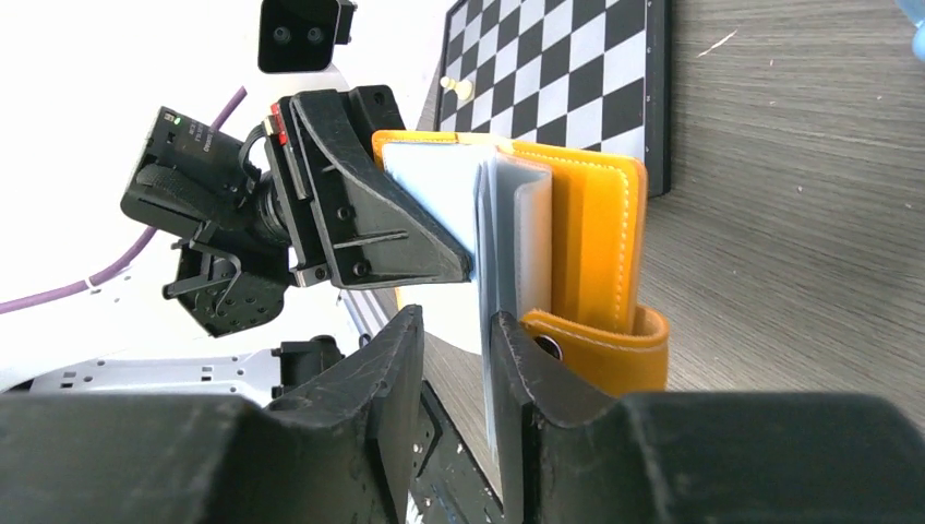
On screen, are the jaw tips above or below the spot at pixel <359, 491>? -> above
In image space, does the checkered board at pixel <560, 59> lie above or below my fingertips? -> above
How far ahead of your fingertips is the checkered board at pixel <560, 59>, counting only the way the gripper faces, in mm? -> 299 mm
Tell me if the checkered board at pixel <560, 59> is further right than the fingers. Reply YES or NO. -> YES
